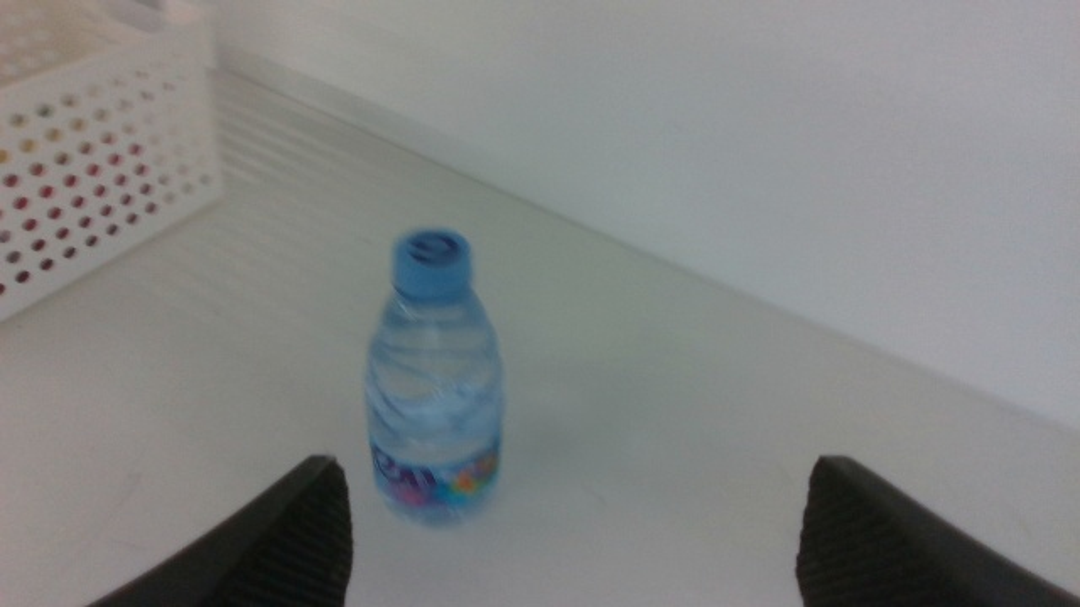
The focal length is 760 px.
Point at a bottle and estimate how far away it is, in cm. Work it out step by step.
Location: (432, 385)
Endpoints: (366, 380), (502, 372)
Span in the image = sqrt((502 - 366)^2 + (380 - 372)^2) = 136 px
Real span ≈ 6.1 cm
Depth = focal length * real span / span in the image = 760 * 6.1 / 136 = 34.1 cm
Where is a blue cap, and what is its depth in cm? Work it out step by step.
Location: (432, 262)
Endpoints: (394, 264), (469, 264)
Span in the image = 469 - 394 = 75 px
Real span ≈ 2.9 cm
Depth = focal length * real span / span in the image = 760 * 2.9 / 75 = 29.4 cm
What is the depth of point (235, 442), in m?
0.432
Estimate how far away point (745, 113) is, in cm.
47.5
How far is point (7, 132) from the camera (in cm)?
43.1
